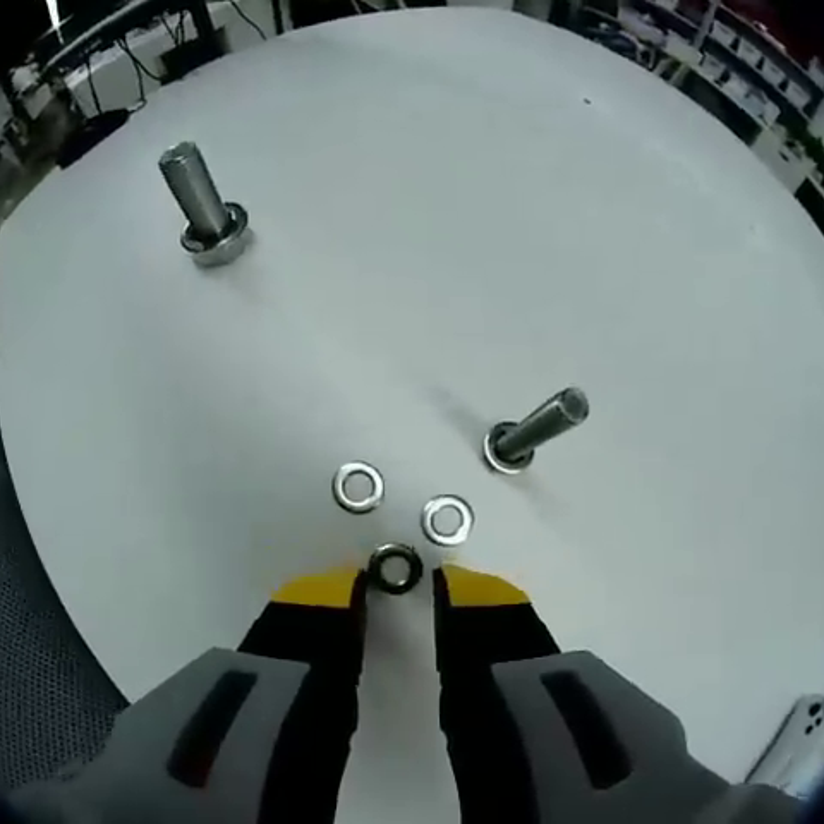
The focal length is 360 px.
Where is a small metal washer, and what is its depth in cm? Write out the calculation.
Pixel: (354, 505)
Edges: (332, 487), (383, 487)
Apparent size = 383 - 332 = 51 px
Real size ≈ 1.9 cm
Distance = focal length * real size / apparent size = 360 * 1.9 / 51 = 13.4 cm
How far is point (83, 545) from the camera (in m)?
0.124
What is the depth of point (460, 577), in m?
0.099
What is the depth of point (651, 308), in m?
0.158
